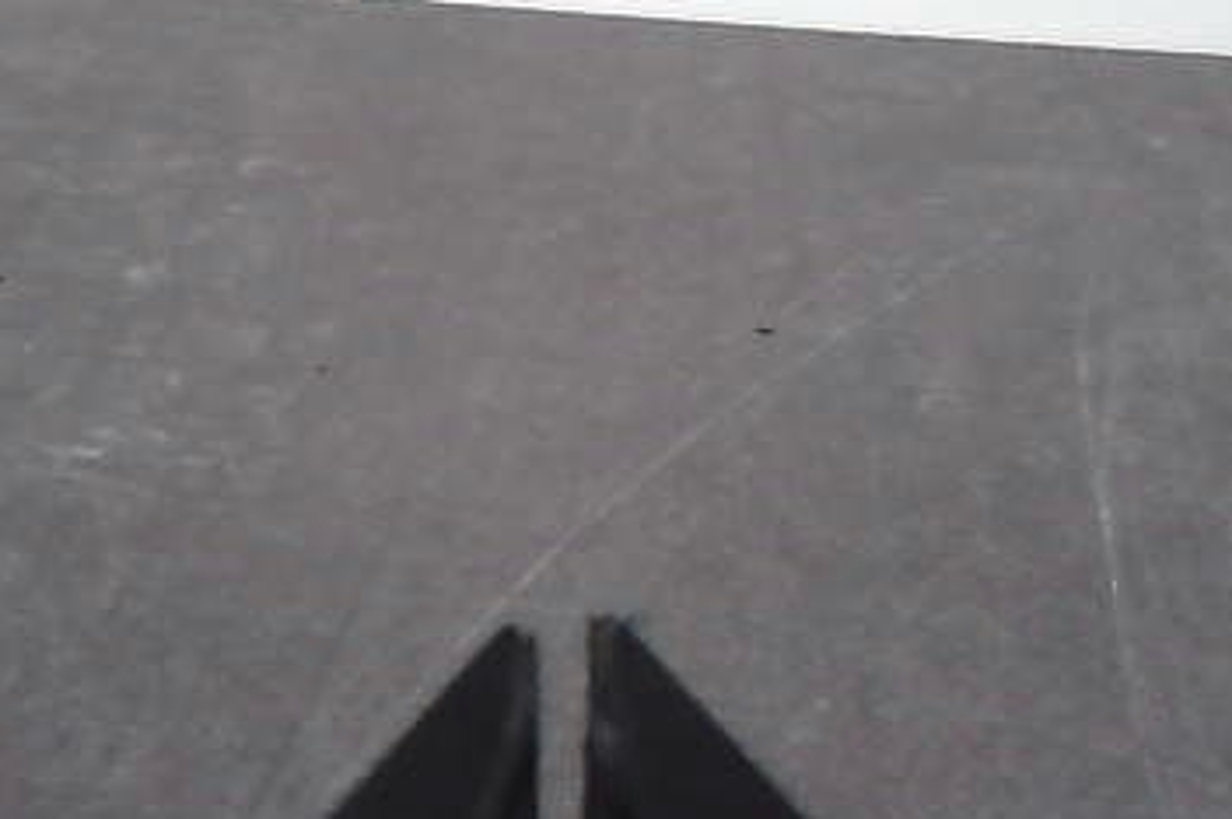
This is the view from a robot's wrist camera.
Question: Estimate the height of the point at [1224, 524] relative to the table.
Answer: 0 mm.

